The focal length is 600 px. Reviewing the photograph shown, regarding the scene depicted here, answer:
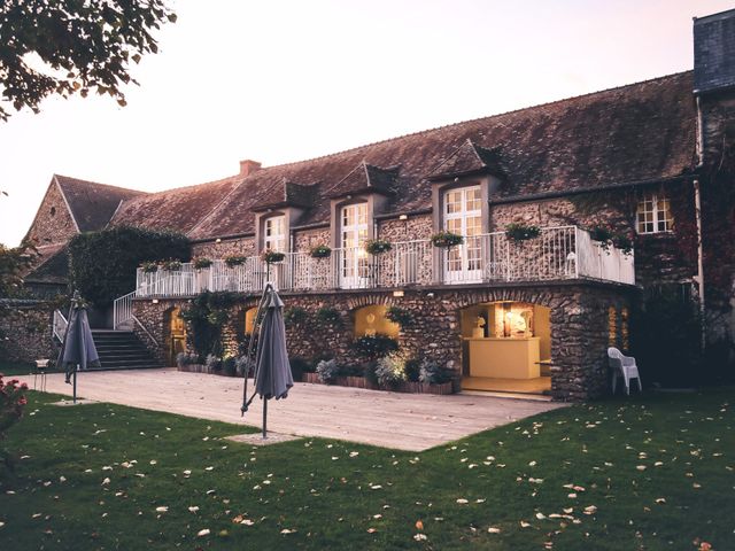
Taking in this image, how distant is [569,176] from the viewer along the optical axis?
14883 millimetres

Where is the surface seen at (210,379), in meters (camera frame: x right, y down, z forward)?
(-4.41, 2.93, 16.77)

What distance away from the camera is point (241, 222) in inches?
879

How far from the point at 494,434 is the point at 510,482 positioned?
253 cm

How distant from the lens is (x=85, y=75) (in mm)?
6520

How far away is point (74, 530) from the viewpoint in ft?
15.2

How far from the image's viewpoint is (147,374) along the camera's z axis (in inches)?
702

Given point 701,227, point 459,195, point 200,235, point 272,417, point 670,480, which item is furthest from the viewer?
point 200,235

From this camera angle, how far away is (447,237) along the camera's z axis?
13859 mm

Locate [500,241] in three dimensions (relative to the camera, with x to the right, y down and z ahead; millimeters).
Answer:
(3314, -846, 14875)

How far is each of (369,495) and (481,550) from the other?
149 cm

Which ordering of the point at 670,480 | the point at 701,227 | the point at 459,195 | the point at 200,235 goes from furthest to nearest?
the point at 200,235
the point at 459,195
the point at 701,227
the point at 670,480

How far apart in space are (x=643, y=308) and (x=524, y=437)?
7.34 m

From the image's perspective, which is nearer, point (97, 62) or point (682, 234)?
point (97, 62)

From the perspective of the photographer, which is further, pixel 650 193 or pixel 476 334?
pixel 476 334

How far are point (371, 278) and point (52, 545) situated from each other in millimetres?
12000

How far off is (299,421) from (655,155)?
10.5m

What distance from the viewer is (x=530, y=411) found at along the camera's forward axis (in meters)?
10.5

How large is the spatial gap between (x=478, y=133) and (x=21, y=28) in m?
15.2

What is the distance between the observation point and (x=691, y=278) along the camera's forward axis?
13.2 m

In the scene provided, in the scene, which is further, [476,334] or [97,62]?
[476,334]

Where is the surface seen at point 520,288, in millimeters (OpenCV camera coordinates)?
(3193, 275, 12398)

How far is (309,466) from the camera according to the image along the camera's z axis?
21.2 feet
